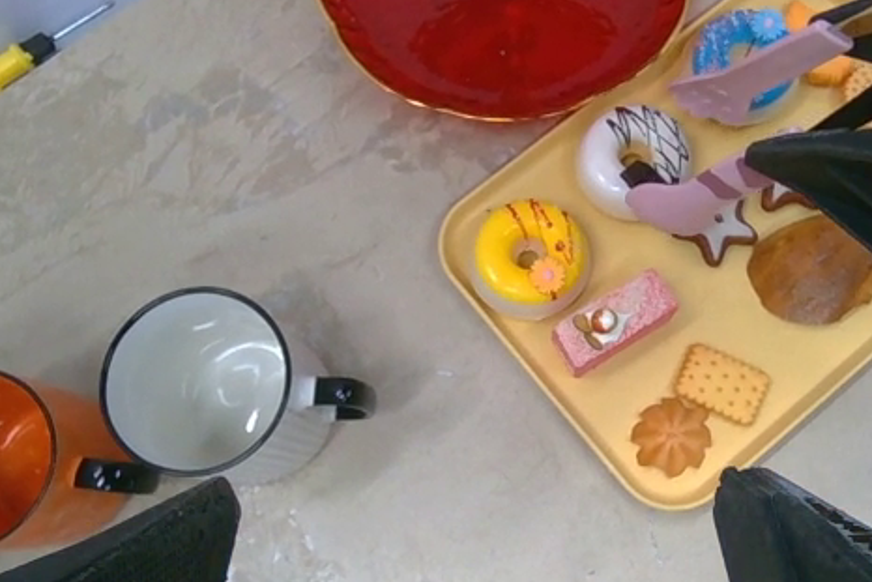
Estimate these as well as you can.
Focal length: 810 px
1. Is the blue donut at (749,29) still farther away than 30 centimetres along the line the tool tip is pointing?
Yes.
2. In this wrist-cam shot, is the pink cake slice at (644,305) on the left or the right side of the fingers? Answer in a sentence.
With the gripper as reference, the pink cake slice at (644,305) sits to the right.
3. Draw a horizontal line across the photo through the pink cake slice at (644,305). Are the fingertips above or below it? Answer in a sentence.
The fingertips appear below the pink cake slice at (644,305) in the photo.
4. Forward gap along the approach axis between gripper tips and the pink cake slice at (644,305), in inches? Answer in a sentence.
In the gripper's forward direction, the gap from the tips to the pink cake slice at (644,305) measures 9.0 inches.
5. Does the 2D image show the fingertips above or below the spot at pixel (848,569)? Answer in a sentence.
In the 2D image, the fingertips are above the spot at pixel (848,569).
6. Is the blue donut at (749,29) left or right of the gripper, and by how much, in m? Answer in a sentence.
The left/right gap between the gripper fingers and the blue donut at (749,29) measures 0.135 metres right.
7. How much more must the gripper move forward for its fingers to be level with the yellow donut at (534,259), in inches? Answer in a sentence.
The forward offset of the yellow donut at (534,259) from the gripper's fingertips along the tool axis is 10.1 inches.
